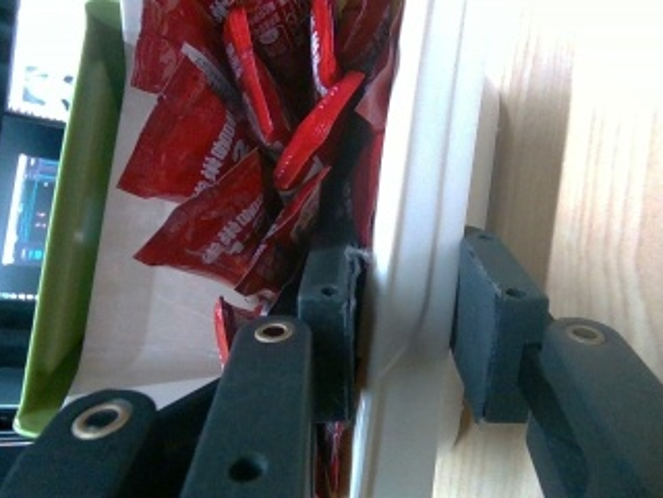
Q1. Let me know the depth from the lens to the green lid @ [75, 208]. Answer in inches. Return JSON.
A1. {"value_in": 6.5}

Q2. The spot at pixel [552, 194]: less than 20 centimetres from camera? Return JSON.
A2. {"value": true}

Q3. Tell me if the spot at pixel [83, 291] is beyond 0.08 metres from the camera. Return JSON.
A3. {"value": true}

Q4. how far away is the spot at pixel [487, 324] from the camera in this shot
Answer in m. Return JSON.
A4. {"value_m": 0.073}

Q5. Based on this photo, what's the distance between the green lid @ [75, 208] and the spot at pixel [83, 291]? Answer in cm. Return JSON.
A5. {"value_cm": 3.1}

